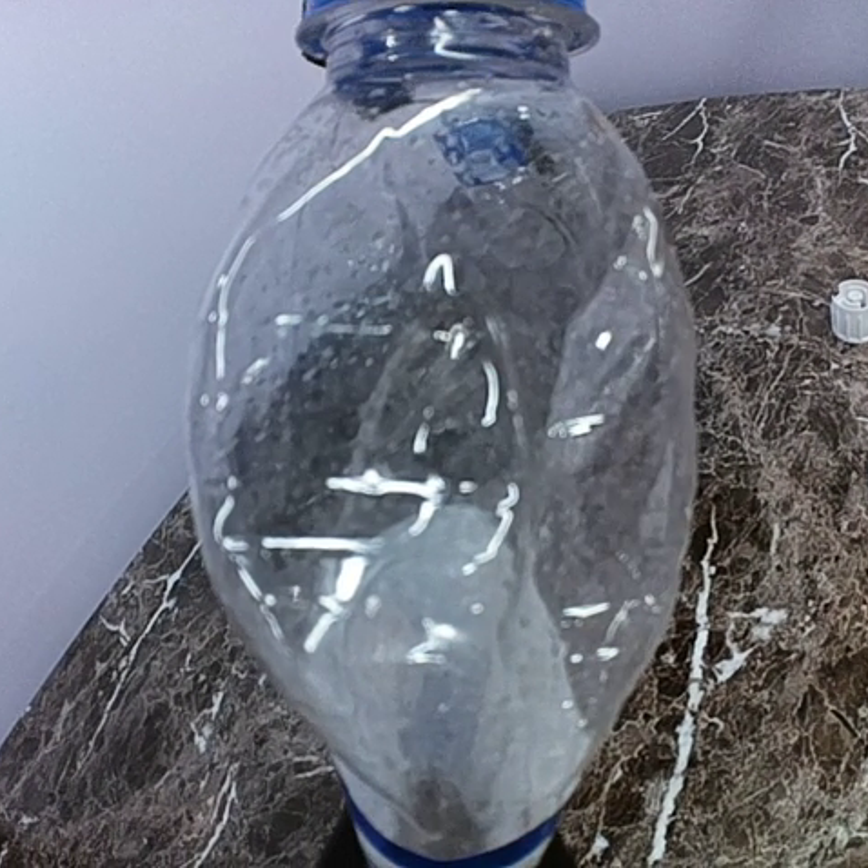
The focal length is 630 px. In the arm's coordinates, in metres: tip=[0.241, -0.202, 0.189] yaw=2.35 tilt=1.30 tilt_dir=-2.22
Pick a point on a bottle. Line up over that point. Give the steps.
Bottle: at (442, 422)
Where the gripper would land: (641, 866)
Offset right in the image ~ 0.030 m (measured in the arm's xy plane; from this camera angle, the point appears left of the landing spot)
Offset up in the image ~ 0.007 m
Image right, in the arm's axes = (cos(yaw), sin(yaw)) = (cos(2.35), sin(2.35)) = (-0.703, 0.711)
Image up, in the arm's axes = (-sin(yaw), cos(yaw)) = (-0.711, -0.703)
Move = offset right * image right + offset up * image up = 0.030 * (-0.703, 0.711) + 0.007 * (-0.711, -0.703) = (-0.026, 0.016) m
New position = tip + move = (0.241, -0.202) + (-0.026, 0.016) = (0.215, -0.186) m
Length of the move = sqrt((-0.026)**2 + 0.016**2) = 0.031 m
Lined up to begin with (within 0.02 m)? 0.031 >= 0.02, so no
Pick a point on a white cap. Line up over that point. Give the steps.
White cap: at (854, 304)
Where the gripper would land: (641, 866)
Offset right in the image ~ 0.198 m
Offset up in the image ~ 0.242 m
Image right, in the arm's axes = (cos(yaw), sin(yaw)) = (cos(2.35), sin(2.35)) = (-0.703, 0.711)
Image up, in the arm's axes = (-sin(yaw), cos(yaw)) = (-0.711, -0.703)
Move = offset right * image right + offset up * image up = 0.198 * (-0.703, 0.711) + 0.242 * (-0.711, -0.703) = (-0.311, -0.029) m
New position = tip + move = (0.241, -0.202) + (-0.311, -0.029) = (-0.070, -0.231) m
Length of the move = sqrt((-0.311)**2 + (-0.029)**2) = 0.312 m
Lined up to begin with (within 0.02 m)? 0.312 >= 0.02, so no
